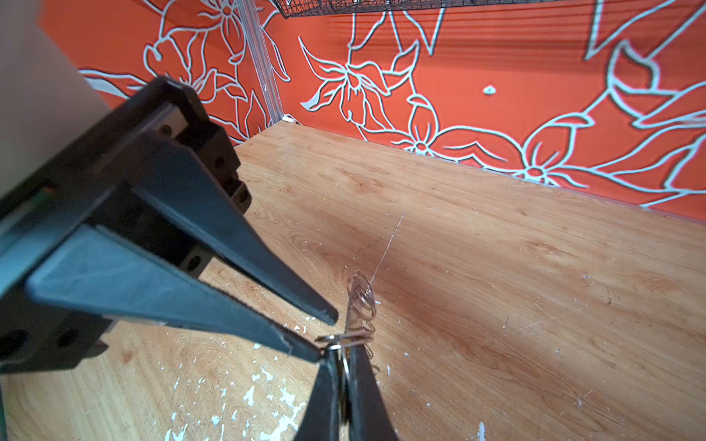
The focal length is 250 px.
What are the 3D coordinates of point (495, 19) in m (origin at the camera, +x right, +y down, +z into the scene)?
(0.244, -0.294, 0.400)

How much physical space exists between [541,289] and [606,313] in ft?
0.207

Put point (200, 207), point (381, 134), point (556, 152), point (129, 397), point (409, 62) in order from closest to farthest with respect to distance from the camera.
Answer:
1. point (200, 207)
2. point (129, 397)
3. point (556, 152)
4. point (409, 62)
5. point (381, 134)

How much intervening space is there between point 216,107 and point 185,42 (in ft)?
0.489

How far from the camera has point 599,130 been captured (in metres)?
0.398

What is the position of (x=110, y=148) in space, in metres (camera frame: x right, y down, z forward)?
(-0.088, -0.023, 0.092)

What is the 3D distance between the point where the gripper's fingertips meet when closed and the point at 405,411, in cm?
21.6

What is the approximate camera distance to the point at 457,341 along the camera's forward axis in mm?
289

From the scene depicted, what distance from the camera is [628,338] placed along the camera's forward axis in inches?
10.66

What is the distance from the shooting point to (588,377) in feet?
0.823

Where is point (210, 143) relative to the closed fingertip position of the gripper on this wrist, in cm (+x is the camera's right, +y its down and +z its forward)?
(-6.4, -8.2, 2.6)

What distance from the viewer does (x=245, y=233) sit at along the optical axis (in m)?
0.085

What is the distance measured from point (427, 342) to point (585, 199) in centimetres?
37.7

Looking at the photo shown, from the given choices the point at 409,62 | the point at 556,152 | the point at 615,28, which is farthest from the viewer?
the point at 409,62

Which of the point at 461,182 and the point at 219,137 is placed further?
the point at 461,182

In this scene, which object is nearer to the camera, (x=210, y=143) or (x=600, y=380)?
(x=210, y=143)

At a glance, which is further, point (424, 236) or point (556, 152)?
point (556, 152)

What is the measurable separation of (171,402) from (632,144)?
71.9cm

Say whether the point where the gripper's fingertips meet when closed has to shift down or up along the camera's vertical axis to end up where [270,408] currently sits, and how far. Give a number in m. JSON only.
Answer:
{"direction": "down", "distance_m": 0.146}

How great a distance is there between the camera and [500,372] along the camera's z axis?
26.2 cm

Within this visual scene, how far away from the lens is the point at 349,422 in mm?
68

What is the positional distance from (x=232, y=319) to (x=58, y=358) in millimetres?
77

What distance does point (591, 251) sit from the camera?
350 mm

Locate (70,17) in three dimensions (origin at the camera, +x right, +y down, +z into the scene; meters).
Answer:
(-0.500, -0.335, 0.449)

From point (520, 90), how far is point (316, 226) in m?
0.423

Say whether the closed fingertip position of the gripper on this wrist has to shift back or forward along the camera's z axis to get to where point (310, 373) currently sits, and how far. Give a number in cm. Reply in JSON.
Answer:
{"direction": "forward", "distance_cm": 19.0}

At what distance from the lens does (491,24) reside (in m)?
0.406
